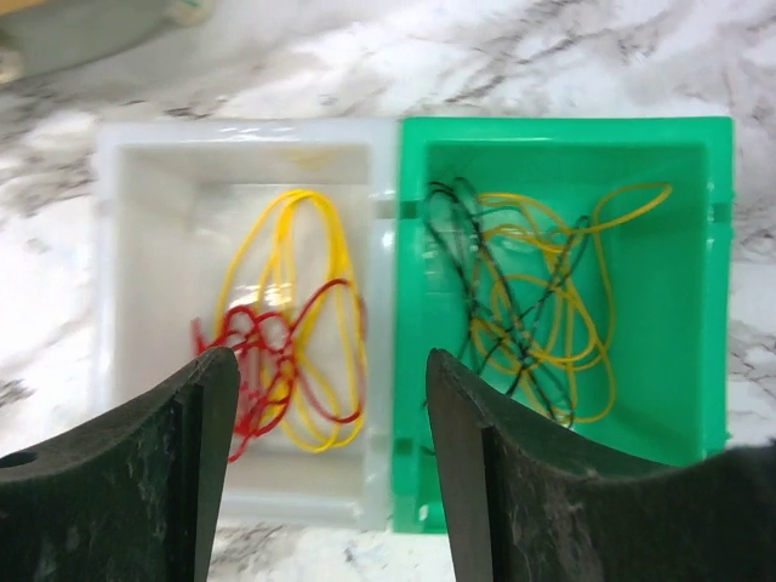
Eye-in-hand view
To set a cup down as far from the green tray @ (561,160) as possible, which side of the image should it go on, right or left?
left
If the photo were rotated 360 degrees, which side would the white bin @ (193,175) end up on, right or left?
left
